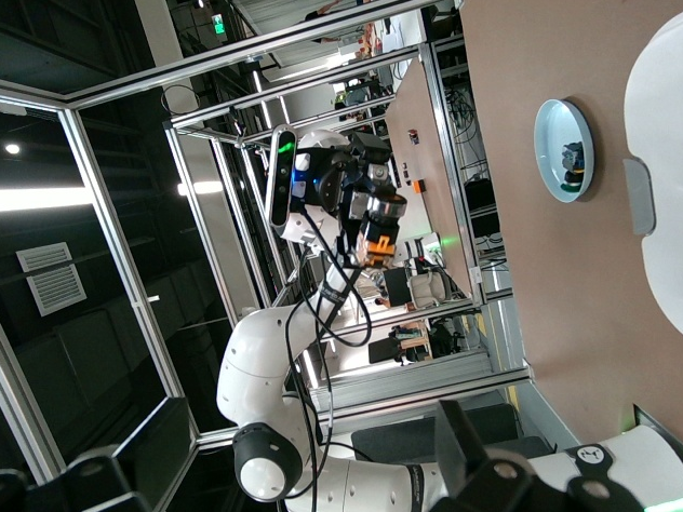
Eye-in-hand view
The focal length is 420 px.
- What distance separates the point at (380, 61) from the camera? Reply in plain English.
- In this image, the depth of the point at (380, 61) is roughly 1.826 m.
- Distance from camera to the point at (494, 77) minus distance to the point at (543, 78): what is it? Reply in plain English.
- The camera's distance to the point at (494, 77) is greater than its distance to the point at (543, 78) by 0.232 m.
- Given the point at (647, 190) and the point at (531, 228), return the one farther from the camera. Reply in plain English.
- Comparing how far the point at (647, 190) and the point at (531, 228) are from the camera, the farther is the point at (531, 228).
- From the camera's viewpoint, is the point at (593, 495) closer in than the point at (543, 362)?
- Yes
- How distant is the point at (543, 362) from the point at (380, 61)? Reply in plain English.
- The estimated distance from the point at (543, 362) to the point at (380, 61) is 1.386 m.
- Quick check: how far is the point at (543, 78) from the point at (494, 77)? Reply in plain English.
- The point at (543, 78) and the point at (494, 77) sit about 0.253 m from each other.
